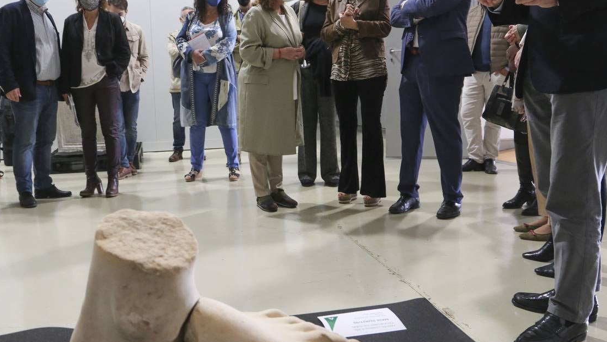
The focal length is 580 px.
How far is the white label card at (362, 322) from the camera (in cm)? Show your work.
Endpoints: (325, 327), (398, 317)
Real size: about 22.9 cm
Size in the image = sqrt((398 - 325)^2 + (327 - 317)^2) = 74 px
Depth = focal length * real size / size in the image = 580 * 22.9 / 74 = 179.5 cm
